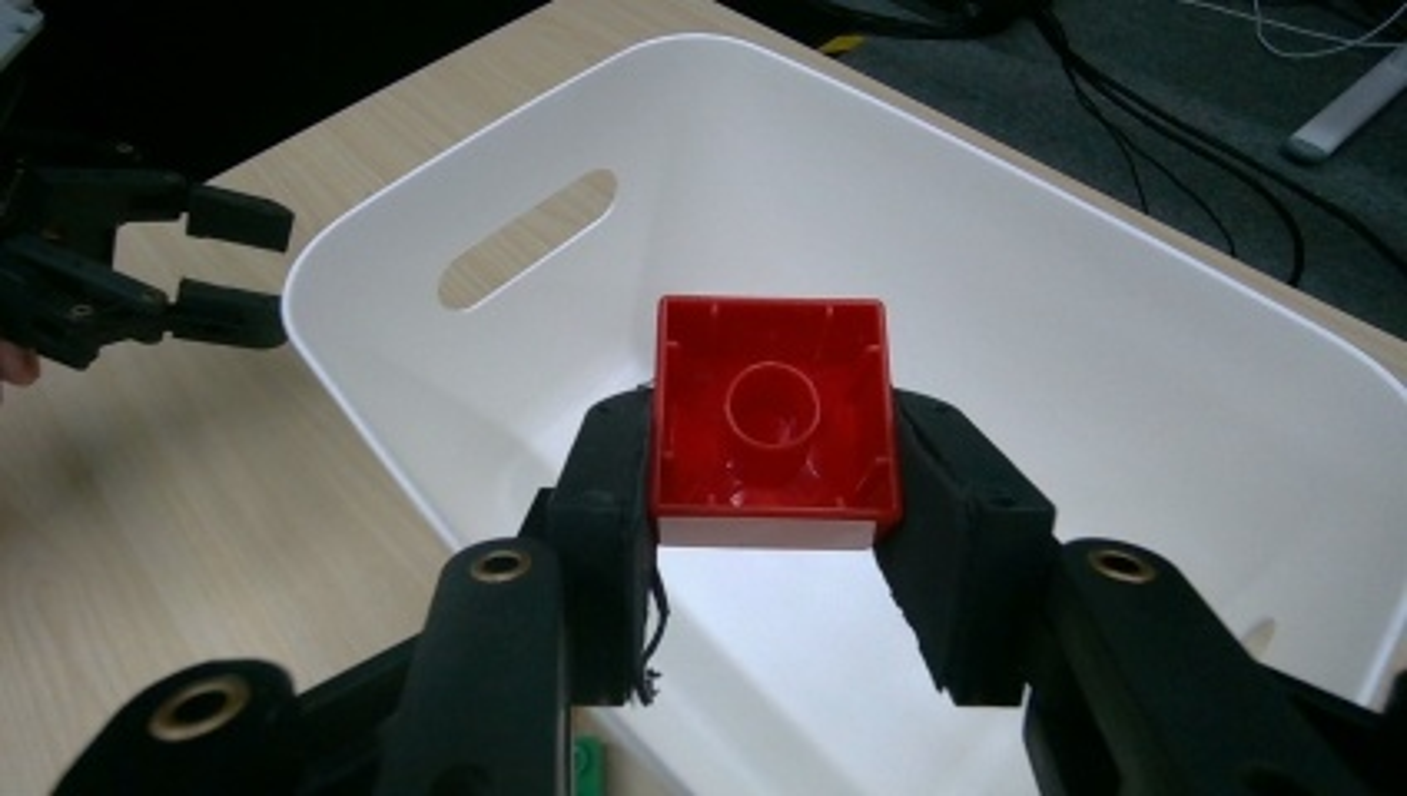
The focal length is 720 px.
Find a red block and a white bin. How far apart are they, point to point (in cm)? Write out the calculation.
Red block: at (774, 465), depth ≈ 9.5 cm
White bin: at (1199, 422), depth ≈ 21.2 cm
Difference in the image plane ≈ 13.7 cm
Depth difference = 21.2 − 9.5 = 11.7 cm
Straight-line distance = √(difference in the image plane² + depth difference²) = √(13.7² + 11.7²) = 18.0 cm
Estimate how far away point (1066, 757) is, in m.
0.07
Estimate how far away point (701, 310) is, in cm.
10.0
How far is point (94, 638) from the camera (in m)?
0.30
